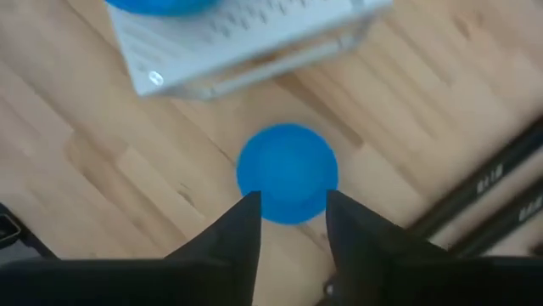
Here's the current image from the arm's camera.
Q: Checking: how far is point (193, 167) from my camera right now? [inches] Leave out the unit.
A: 15.3
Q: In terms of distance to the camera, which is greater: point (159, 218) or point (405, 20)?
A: point (159, 218)
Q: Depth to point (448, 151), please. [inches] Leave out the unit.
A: 13.1
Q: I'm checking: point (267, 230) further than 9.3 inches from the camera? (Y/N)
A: Y
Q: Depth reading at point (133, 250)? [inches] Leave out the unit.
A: 16.7
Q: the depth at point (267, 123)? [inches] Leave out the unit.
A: 14.3
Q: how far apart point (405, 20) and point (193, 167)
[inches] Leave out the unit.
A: 12.8
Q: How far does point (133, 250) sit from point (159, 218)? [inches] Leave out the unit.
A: 2.8
